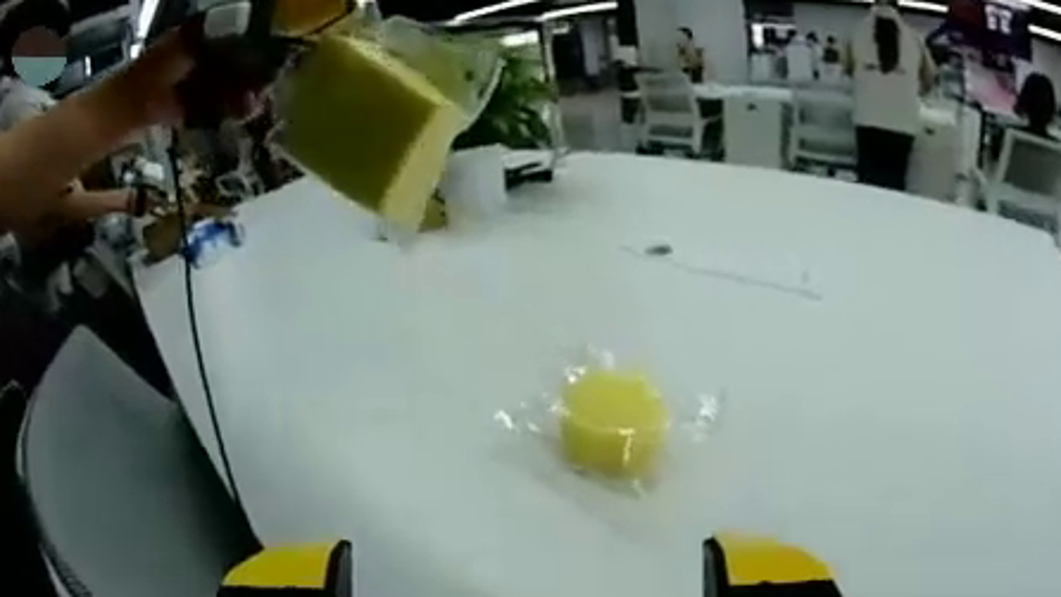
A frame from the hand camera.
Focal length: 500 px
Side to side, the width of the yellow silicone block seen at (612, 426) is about 0.075 m.
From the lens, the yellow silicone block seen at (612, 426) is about 0.339 m away.
